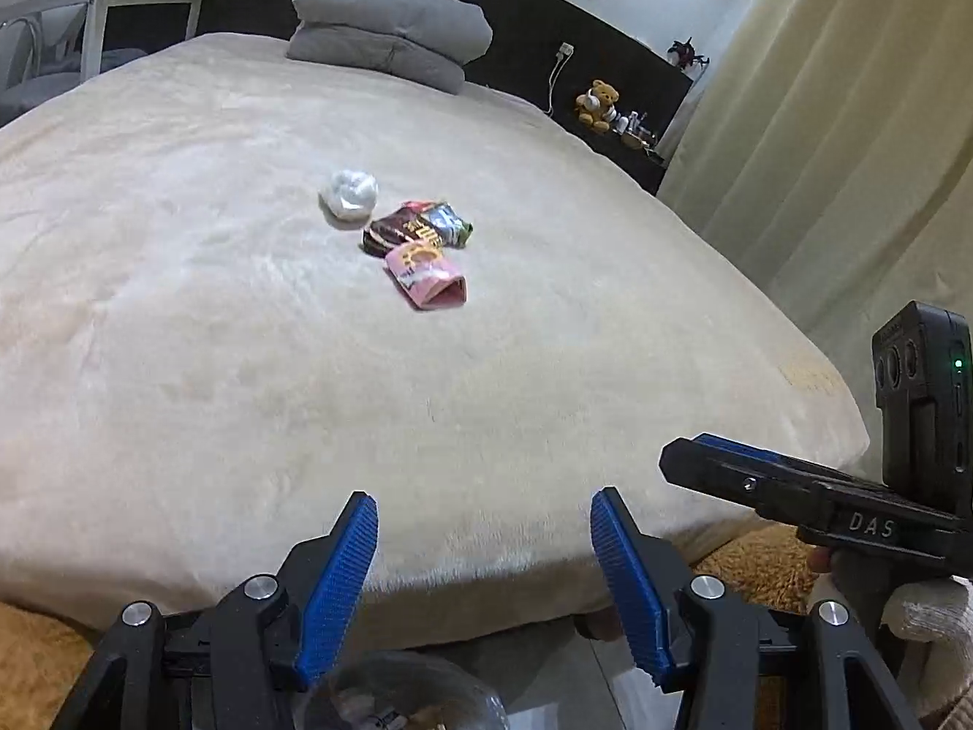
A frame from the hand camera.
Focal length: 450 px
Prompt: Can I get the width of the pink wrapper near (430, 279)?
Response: 38 millimetres

